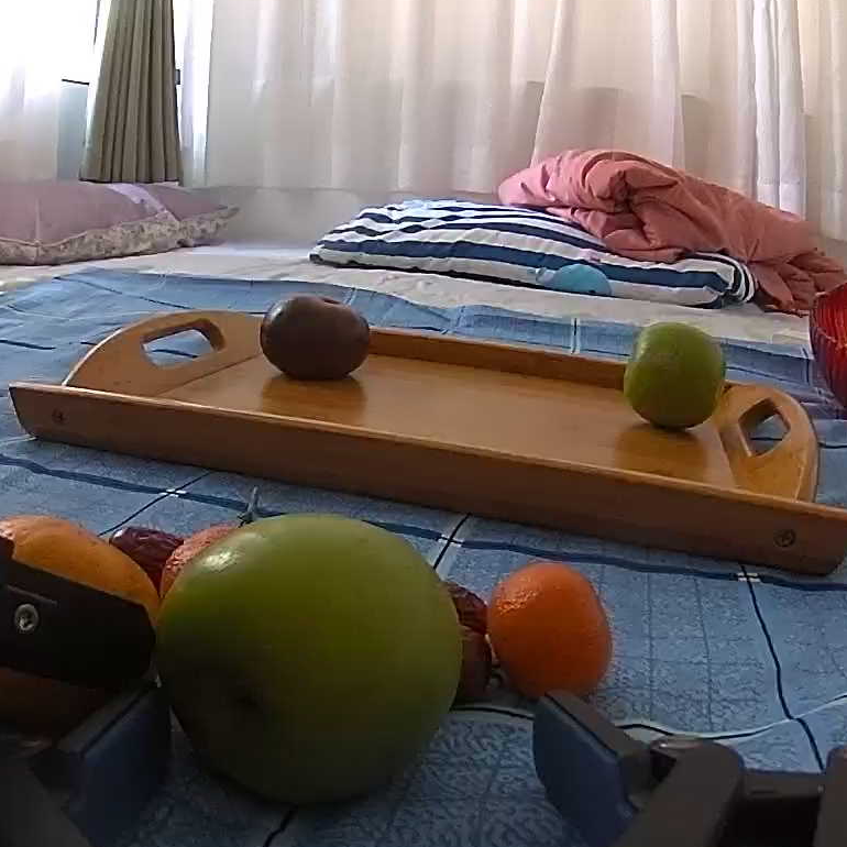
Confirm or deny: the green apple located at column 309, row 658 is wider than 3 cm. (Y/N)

Y

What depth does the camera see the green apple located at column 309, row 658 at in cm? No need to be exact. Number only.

13

